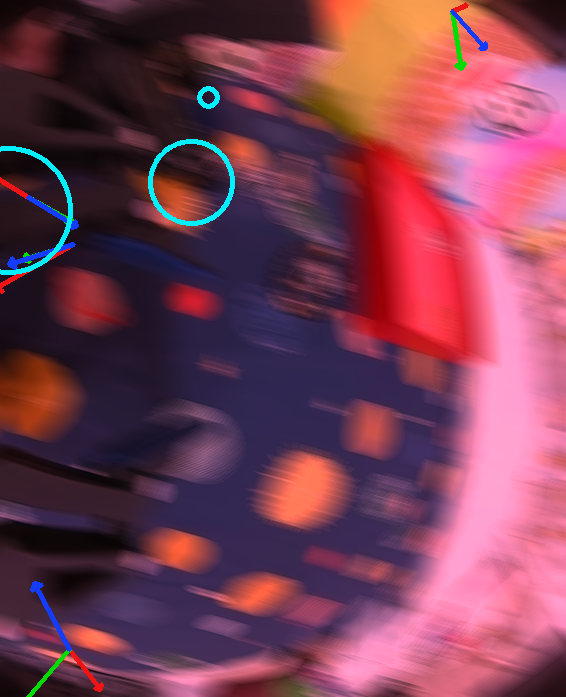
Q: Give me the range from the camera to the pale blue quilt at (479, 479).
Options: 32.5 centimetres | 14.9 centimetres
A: 32.5 centimetres
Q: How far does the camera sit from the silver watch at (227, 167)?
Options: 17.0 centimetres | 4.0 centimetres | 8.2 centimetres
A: 17.0 centimetres
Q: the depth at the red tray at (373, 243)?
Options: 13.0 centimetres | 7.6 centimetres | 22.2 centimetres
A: 22.2 centimetres
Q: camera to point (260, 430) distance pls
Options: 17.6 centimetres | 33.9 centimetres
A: 17.6 centimetres
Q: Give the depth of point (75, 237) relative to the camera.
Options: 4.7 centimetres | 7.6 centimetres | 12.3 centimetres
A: 12.3 centimetres
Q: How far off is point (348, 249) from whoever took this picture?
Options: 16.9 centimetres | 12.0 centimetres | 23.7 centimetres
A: 23.7 centimetres
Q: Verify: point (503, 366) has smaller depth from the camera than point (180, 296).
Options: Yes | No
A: No
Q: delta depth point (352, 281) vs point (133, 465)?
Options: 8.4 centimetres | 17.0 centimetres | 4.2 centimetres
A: 17.0 centimetres
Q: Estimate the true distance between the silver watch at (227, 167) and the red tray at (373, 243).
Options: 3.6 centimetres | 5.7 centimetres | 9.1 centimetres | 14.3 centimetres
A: 14.3 centimetres
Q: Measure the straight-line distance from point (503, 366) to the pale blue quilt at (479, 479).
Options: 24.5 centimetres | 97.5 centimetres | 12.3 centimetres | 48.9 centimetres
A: 24.5 centimetres
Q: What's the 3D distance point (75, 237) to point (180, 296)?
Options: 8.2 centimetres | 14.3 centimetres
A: 8.2 centimetres
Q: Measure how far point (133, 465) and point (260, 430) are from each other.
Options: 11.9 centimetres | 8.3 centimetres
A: 11.9 centimetres
